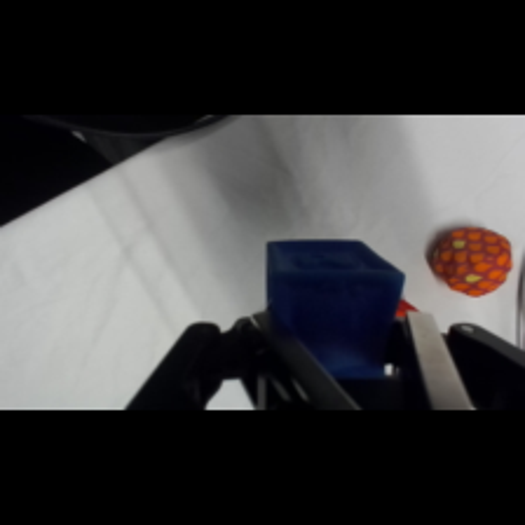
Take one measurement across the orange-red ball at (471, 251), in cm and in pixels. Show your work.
Actual size ≈ 6.7 cm
Edge pixels: (457, 289), (480, 227)
Size in the image = √((480 - 457)² + (289 - 227)²) = 66 px
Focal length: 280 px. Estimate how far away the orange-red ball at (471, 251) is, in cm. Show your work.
Depth = focal length × actual size / size in the image = 280 × 6.7 / 66 = 28.4 cm
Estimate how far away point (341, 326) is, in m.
0.117
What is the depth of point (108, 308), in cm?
34.0
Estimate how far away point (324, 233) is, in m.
0.320
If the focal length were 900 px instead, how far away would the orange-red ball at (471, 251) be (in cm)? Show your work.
Depth = focal length × actual size / size in the image = 900 × 6.7 / 66 = 91.4 cm
